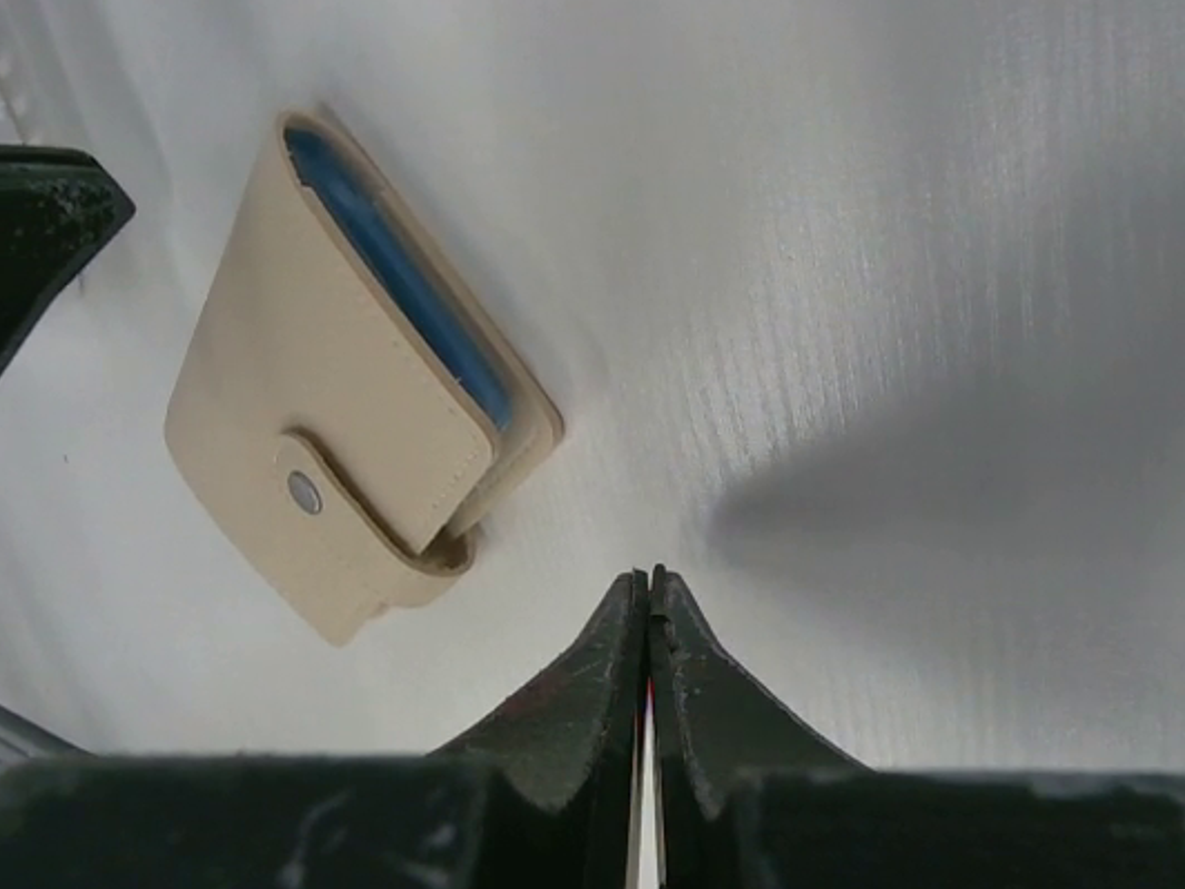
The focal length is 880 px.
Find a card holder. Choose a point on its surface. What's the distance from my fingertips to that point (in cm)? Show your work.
Where the fingertips would meet: pixel (650, 589), depth ≈ 14.9 cm
Card holder: pixel (328, 440), depth ≈ 17.2 cm
Ahead = object depth - fingertip depth = 17.2 - 14.9 = 2.3 cm
Right of the fingertips ≈ -6.4 cm
Down from the fingertips ≈ -2.6 cm
Distance = sqrt(ahead^2 + right^2 + down^2) = sqrt(2.3^2 + (-6.4)^2 + (-2.6)^2) = 7.3 cm
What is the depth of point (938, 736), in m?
0.141
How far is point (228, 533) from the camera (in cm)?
21.7
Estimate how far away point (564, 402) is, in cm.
15.9
